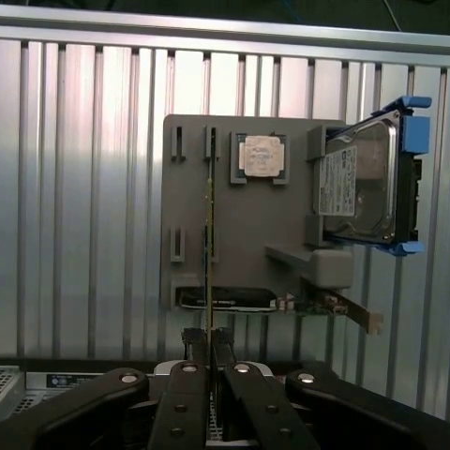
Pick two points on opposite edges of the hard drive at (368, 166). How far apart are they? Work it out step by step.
Physical span ≈ 10.4 cm
Endpoints: (365, 243), (371, 118)
Apparent span = √((371 − 365)² + (243 − 118)²) = 125 px
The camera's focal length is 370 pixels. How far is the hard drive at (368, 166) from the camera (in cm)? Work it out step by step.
Distance from the camera = focal length × physical span / apparent span = 370 × 10.4 / 125 = 30.8 cm
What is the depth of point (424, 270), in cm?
43.9
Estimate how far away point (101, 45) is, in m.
0.407
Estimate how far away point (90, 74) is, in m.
0.405
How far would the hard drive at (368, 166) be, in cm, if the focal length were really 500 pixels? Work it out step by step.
Distance from the camera = focal length × physical span / apparent span = 500 × 10.4 / 125 = 41.6 cm
